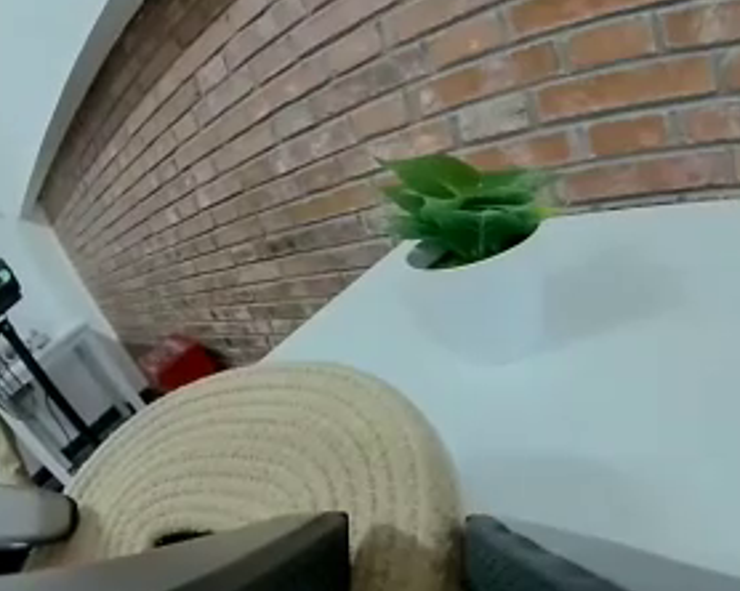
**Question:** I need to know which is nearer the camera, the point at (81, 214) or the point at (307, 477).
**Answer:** It's the point at (307, 477).

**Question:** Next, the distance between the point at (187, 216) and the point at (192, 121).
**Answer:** Best guess: 31.4 cm.

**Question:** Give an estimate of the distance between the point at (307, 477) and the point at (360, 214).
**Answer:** approx 67.2 cm

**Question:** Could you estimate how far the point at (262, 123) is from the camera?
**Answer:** Roughly 79.5 cm.

